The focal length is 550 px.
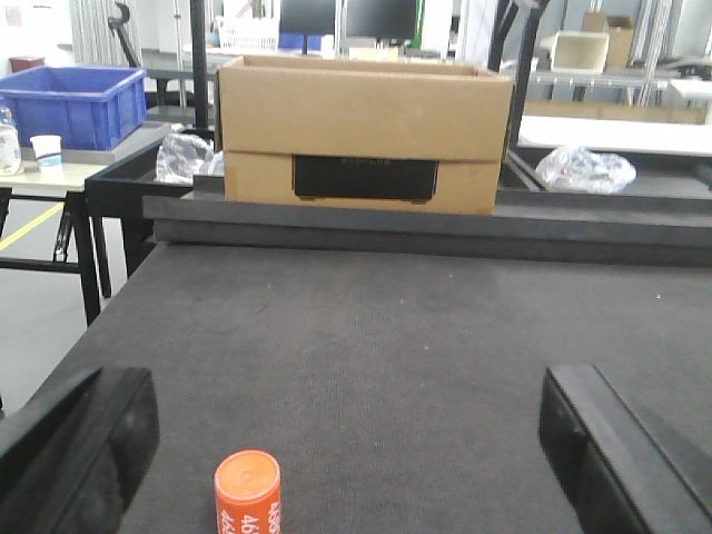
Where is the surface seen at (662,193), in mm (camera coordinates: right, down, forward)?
(942, -147, 1646)

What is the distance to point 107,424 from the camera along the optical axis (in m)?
0.089

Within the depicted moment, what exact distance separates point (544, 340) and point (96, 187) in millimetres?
1157

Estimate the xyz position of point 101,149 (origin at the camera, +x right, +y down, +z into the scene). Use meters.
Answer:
(-0.689, -0.268, 1.602)

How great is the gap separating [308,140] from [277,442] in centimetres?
53.9

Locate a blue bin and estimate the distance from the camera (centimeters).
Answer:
(73, 101), 153.2 centimeters

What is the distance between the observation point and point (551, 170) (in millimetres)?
1703

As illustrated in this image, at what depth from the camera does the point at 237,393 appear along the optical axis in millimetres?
579

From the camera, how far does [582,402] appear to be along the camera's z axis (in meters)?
0.092

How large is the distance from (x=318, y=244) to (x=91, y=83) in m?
1.335

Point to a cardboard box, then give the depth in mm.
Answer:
(363, 132), 927 mm

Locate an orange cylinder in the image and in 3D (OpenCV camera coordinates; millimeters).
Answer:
(247, 497), at (-66, 177, 389)

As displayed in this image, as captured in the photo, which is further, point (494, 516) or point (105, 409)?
point (494, 516)

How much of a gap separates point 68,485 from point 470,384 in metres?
0.571

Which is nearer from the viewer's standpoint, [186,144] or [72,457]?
[72,457]

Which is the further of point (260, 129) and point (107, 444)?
point (260, 129)

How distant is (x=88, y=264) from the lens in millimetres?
1544

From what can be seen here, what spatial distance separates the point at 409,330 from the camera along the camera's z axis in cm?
69.5

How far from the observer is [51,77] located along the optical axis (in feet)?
6.124

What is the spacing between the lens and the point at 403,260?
86.5 centimetres
